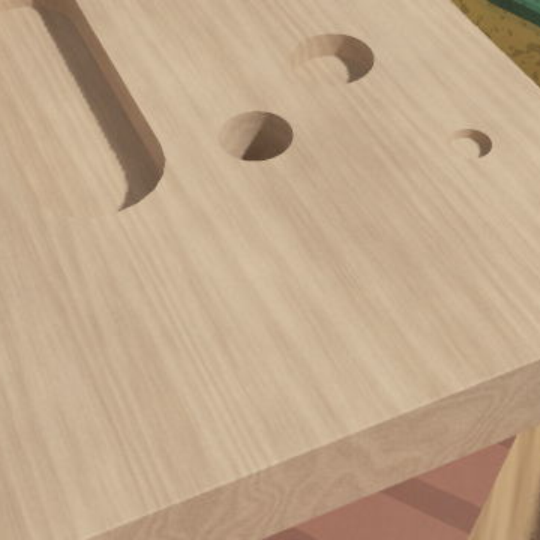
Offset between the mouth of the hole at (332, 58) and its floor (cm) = 0.8 centimetres
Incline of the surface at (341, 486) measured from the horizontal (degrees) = 90°
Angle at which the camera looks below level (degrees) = 49°
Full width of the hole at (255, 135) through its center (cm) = 1.9 centimetres
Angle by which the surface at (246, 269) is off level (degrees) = 0°
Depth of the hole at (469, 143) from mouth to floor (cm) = 0.3 centimetres
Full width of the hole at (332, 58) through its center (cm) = 2.3 centimetres
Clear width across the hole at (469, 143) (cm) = 1.1 centimetres
